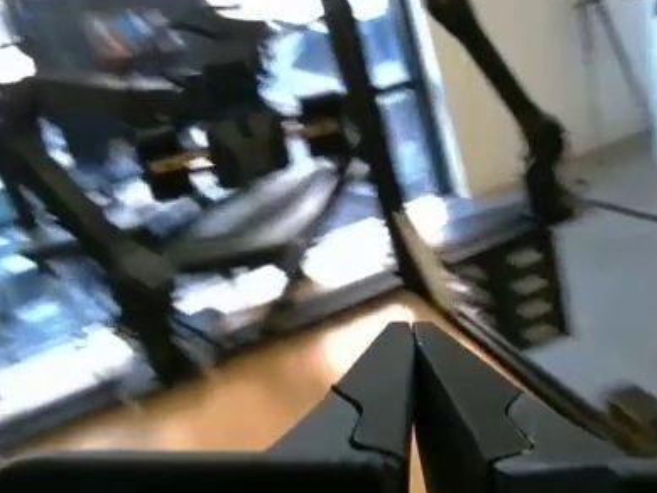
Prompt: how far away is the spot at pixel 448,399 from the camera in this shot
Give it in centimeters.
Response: Approximately 7.4 cm

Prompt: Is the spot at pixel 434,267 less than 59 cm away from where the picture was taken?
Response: No

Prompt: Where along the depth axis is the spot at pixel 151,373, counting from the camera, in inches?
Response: Approximately 30.0 in

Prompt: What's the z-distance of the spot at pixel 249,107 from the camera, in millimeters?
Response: Approximately 508 mm

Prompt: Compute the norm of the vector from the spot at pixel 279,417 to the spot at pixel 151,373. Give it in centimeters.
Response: Approximately 24.1 cm

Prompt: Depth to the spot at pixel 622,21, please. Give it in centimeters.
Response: Approximately 338.3 cm

